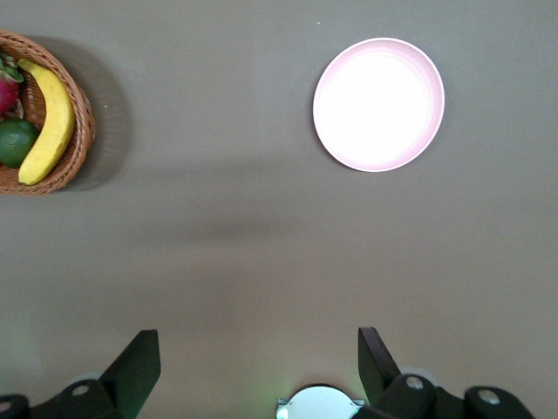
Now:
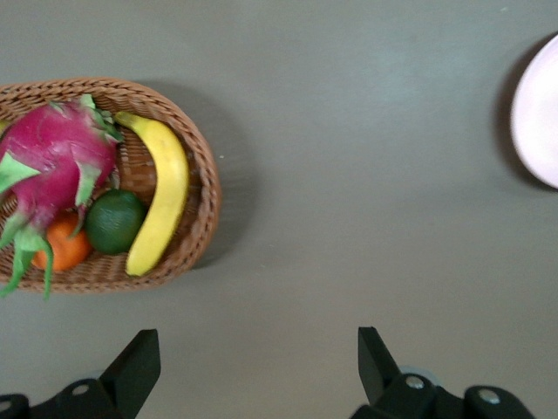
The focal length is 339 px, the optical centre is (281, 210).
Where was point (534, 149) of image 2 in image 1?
[332, 134]
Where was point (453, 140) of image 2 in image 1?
[277, 119]
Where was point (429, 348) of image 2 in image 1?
[254, 278]
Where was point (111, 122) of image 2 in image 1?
[13, 66]
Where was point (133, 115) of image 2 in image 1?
[32, 63]
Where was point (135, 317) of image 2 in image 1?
[37, 221]
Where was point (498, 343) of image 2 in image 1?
[305, 281]
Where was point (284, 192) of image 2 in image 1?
[151, 140]
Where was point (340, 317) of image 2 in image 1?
[188, 243]
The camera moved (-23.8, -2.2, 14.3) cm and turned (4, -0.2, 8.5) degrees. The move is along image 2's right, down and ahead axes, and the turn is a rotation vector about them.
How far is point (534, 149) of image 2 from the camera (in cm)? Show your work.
In image 1: (332, 134)
Lens distortion: small
Corrected for the turn = (332, 134) rotated by (-4, 0.2, -8.5) degrees = (323, 152)
Parallax in x = 323 − 534 = -211 px
Pixels from centre = 323 − 281 = 42 px
Depth = (focal length × move right − pixels from centre × move ahead) ÷ parallax = (339 × (-23.8) − 42 × 14.3) ÷ (-211) = (-8068.2 − 600.6) ÷ (-211) = -8668.8 ÷ (-211) = 41.1 cm
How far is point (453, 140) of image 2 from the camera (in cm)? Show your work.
In image 1: (277, 119)
Lens distortion: small
Corrected for the turn = (277, 119) rotated by (-4, 0.2, -8.5) degrees = (267, 145)
Parallax in x = 267 − 453 = -186 px
Pixels from centre = 267 − 281 = -14 px
Depth = (focal length × move right − pixels from centre × move ahead) ÷ parallax = (339 × (-23.8) − (-14) × 14.3) ÷ (-186) = (-8068.2 − (-200.2)) ÷ (-186) = -7868 ÷ (-186) = 42.3 cm
